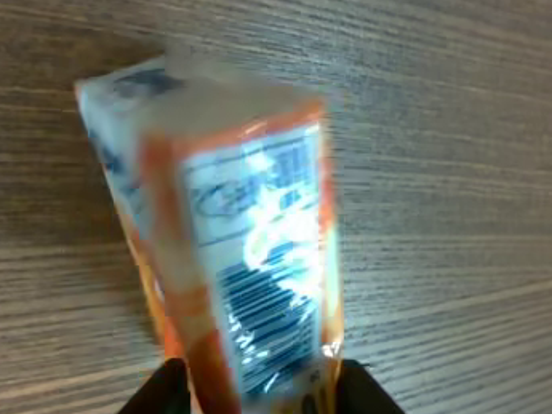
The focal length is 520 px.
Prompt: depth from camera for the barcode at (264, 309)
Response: 6.5 cm.

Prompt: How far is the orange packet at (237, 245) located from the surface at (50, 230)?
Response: 6.6 cm.

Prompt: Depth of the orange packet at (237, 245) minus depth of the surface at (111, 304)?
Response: -6.3 cm.

